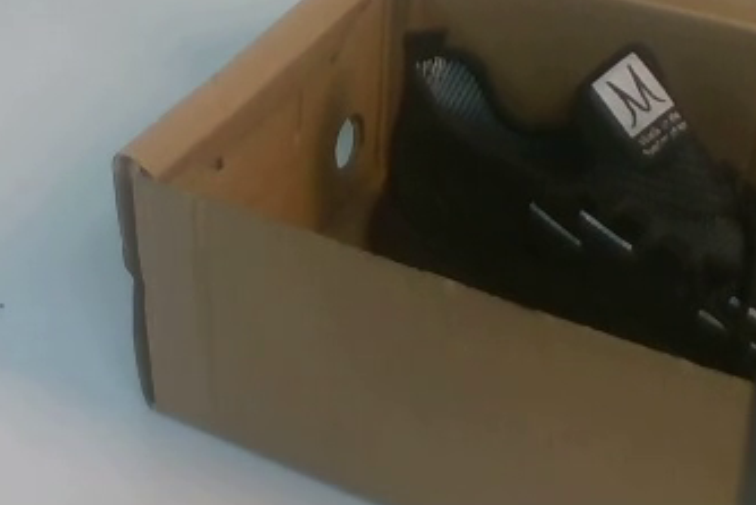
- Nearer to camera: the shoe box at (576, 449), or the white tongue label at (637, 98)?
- The nearer one is the shoe box.
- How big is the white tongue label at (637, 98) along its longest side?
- 3.7 cm or so.
